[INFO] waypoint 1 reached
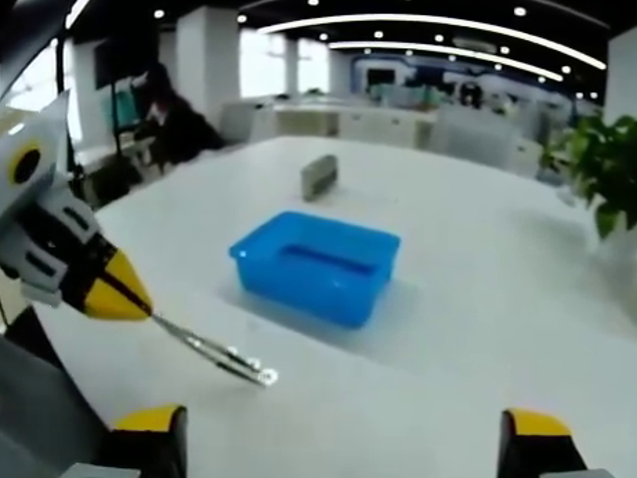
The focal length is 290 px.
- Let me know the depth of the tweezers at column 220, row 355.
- 0.25 m
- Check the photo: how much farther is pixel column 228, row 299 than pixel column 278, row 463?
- 0.16 m
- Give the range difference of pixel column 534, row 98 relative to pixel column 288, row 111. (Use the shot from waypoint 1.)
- 0.55 m
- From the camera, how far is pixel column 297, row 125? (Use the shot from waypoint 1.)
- 3.38 m
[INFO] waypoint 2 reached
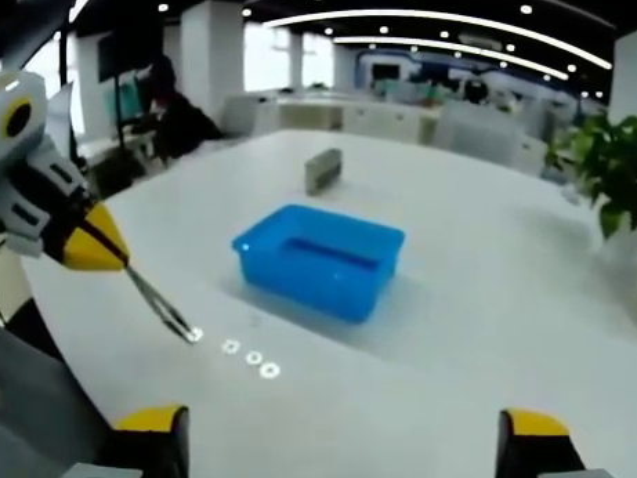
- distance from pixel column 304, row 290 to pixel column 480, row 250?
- 0.29 m
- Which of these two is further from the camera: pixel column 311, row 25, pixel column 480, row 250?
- pixel column 311, row 25
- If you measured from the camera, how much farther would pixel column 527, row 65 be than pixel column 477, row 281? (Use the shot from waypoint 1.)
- 3.13 m
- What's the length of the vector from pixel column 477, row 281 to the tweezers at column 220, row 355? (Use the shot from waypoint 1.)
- 0.33 m
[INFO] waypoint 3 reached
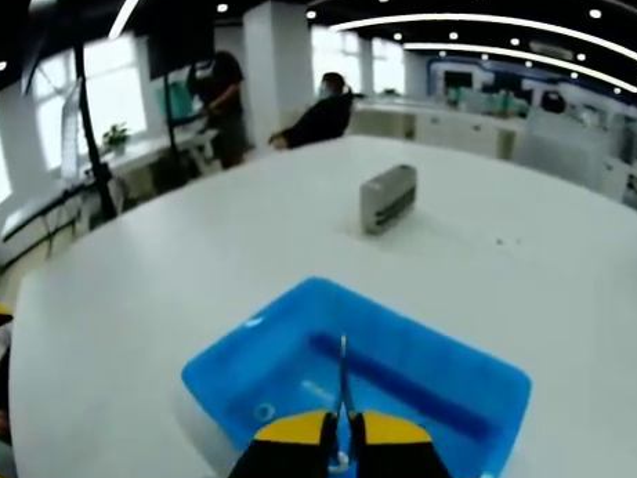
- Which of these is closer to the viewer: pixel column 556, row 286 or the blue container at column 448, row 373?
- the blue container at column 448, row 373
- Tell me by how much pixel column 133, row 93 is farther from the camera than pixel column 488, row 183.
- 2.49 m
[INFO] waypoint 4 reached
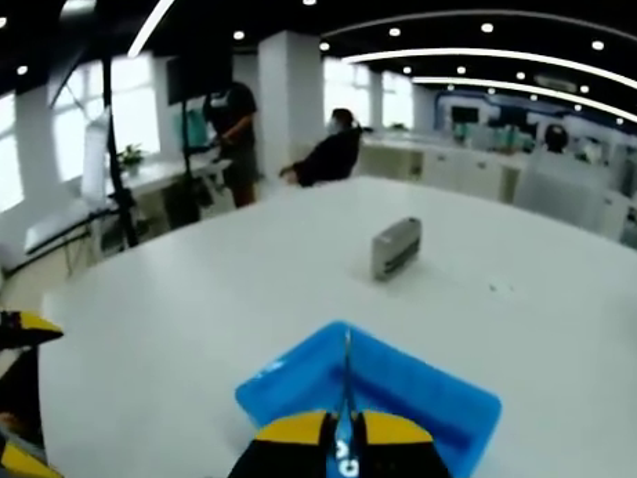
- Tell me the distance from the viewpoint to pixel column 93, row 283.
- 0.47 m
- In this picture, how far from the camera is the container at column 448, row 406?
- 0.19 m
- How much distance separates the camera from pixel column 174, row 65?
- 1.47 m
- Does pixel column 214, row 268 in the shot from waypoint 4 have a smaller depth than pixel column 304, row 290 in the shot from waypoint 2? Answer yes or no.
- no
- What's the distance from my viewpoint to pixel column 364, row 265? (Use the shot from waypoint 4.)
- 0.48 m
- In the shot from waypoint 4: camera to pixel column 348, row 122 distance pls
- 2.09 m
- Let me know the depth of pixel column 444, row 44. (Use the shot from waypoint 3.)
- 4.48 m
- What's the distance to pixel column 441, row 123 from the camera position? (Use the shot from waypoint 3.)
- 2.18 m
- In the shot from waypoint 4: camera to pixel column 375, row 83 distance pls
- 5.21 m
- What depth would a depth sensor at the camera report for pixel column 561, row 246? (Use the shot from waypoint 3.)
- 0.32 m
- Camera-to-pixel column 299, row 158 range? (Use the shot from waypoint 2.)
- 0.82 m
